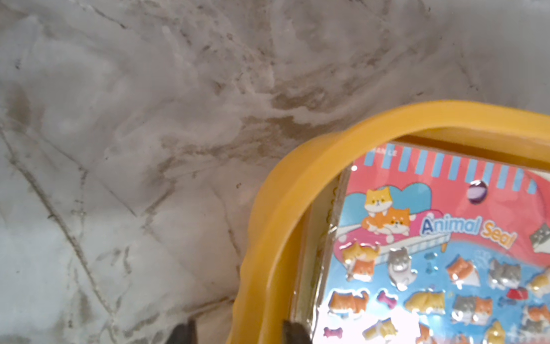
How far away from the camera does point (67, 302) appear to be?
13.0cm

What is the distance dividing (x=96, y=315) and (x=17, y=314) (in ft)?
0.10

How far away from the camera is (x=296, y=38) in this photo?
132mm

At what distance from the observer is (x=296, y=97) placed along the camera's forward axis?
0.446 ft

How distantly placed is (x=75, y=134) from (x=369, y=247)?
111mm

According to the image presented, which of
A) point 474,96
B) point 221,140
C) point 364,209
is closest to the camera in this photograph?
point 364,209

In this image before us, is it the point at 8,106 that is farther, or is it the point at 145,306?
the point at 145,306

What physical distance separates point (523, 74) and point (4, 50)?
0.21 m

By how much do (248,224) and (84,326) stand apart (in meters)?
0.08

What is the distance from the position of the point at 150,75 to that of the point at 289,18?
58mm

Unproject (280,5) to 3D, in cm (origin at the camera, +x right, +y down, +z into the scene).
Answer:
(0.2, -6.1, 12.8)

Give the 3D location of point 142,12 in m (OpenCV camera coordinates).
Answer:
(-0.049, -0.056, 0.117)

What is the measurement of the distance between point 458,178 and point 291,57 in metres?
0.07

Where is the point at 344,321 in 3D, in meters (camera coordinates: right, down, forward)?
(0.022, 0.046, 0.116)

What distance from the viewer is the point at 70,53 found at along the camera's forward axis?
0.11 m

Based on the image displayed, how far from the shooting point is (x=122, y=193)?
127 mm

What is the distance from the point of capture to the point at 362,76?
14.1cm

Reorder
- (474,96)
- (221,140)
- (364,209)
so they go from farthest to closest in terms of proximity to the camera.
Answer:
1. (474,96)
2. (221,140)
3. (364,209)

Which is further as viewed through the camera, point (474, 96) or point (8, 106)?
point (474, 96)

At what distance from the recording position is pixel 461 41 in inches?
5.83

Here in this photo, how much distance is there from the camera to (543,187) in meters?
0.12

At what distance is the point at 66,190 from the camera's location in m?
0.12
